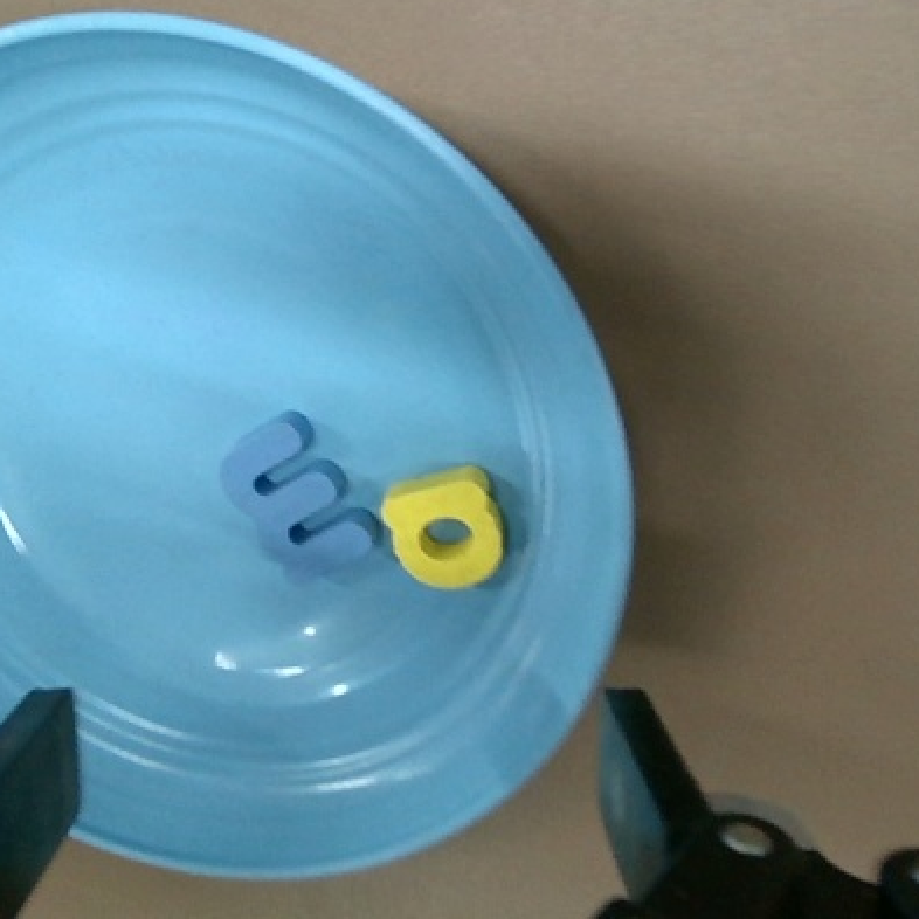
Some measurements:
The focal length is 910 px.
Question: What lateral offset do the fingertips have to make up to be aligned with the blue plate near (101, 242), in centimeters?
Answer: Should be 6 cm left.

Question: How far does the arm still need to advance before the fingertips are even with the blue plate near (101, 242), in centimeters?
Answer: I'd say 4 cm.

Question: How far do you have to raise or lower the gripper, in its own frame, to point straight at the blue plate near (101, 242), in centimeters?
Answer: Move the gripper 9 cm up.

